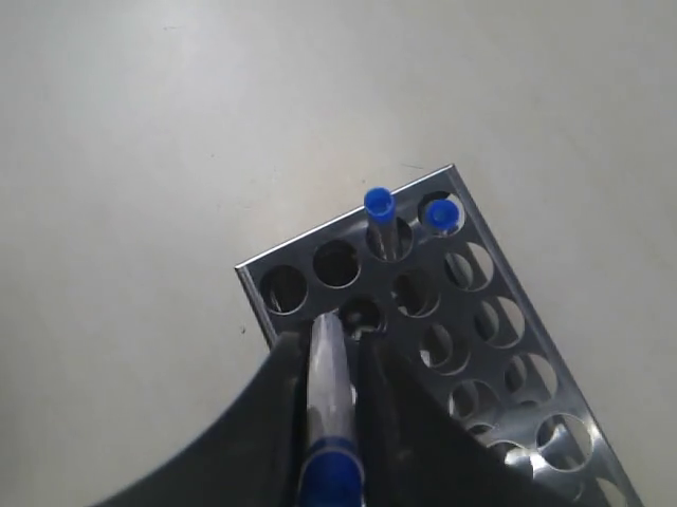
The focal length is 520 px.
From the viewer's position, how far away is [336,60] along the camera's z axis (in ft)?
1.11

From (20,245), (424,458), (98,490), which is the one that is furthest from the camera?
(20,245)

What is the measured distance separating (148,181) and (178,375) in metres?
0.12

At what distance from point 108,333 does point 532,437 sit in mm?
232

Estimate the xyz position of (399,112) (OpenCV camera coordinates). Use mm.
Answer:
(39, -75, 330)

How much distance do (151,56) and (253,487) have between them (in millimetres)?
334

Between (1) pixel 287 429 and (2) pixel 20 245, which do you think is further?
(2) pixel 20 245

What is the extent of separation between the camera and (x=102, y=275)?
1.023 ft

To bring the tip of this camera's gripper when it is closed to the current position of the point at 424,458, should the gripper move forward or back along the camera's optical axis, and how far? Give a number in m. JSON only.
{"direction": "back", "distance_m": 0.050}

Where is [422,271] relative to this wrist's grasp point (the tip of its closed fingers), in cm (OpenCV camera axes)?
(3.7, -1.5, 10.1)

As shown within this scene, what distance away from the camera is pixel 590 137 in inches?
12.77

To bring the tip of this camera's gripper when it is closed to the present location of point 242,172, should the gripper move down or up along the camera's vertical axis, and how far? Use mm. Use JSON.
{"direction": "up", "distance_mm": 68}

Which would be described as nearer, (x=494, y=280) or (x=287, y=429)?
(x=287, y=429)

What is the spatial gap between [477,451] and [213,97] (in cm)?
30.4

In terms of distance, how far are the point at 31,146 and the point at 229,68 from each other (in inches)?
5.24

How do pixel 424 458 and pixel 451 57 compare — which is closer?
pixel 424 458

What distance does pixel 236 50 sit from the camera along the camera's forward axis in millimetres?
342

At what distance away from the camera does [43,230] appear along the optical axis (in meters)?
0.32

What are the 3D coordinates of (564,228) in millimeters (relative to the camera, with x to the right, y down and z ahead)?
(135, -2, 313)

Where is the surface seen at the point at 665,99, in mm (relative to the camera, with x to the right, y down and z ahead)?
(205, -82, 329)

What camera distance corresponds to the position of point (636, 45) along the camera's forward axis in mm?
337

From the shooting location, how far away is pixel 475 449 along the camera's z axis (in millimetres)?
73

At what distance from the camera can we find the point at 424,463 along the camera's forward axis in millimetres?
69

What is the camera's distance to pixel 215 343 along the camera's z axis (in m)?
0.30

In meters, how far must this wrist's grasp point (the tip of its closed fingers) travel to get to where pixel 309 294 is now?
0.10

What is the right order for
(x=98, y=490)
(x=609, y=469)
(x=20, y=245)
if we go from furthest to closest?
(x=20, y=245)
(x=98, y=490)
(x=609, y=469)

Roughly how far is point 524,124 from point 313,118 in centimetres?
13.2
